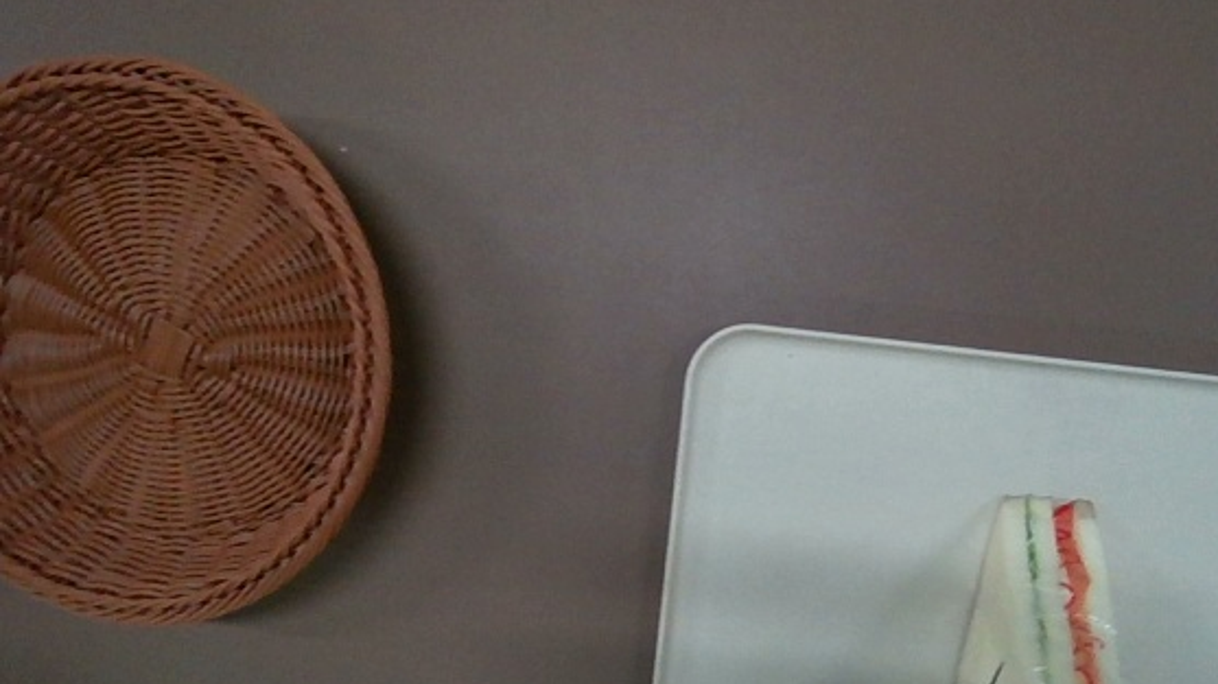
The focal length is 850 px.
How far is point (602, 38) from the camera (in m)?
0.453
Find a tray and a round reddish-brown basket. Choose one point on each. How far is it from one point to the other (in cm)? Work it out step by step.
Tray: at (847, 462), depth ≈ 46.6 cm
Round reddish-brown basket: at (197, 324), depth ≈ 47.3 cm
Offset across the image ≈ 37.1 cm
Depth offset = 47.3 − 46.6 = 0.7 cm
Total distance = √(offset across the image² + depth offset²) = √(37.1² + 0.7²) = 37.1 cm
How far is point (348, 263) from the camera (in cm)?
41.7
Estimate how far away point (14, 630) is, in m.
0.521
